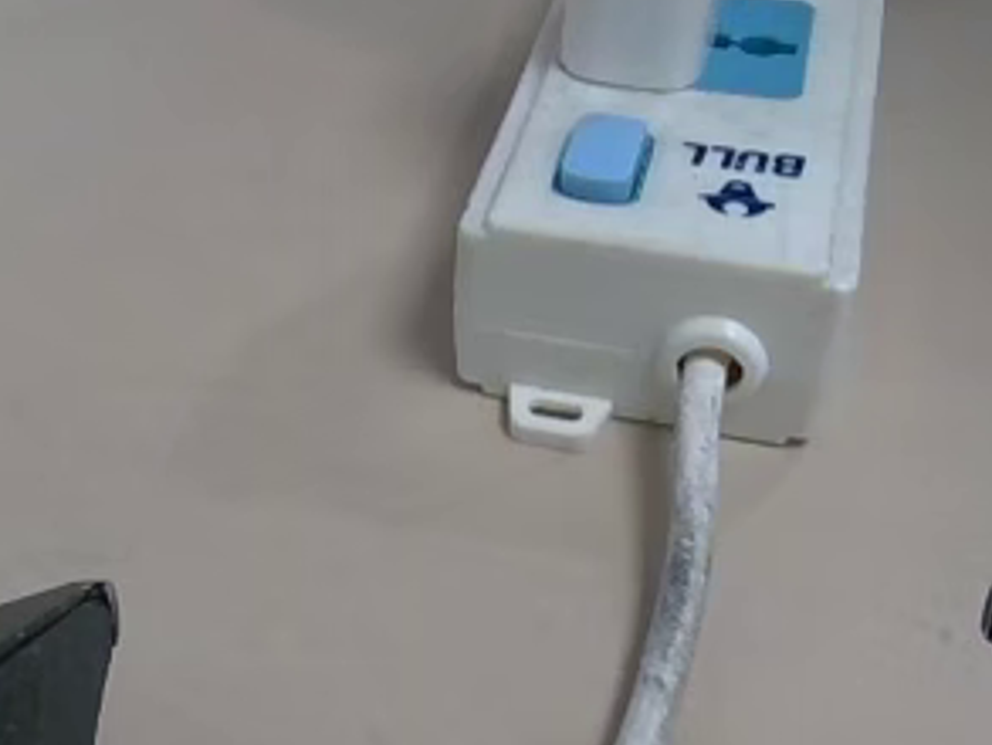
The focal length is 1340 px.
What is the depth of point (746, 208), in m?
0.185
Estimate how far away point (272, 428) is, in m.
0.207
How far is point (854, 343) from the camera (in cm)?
22.0
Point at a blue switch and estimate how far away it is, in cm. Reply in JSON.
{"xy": [600, 160], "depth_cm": 18.6}
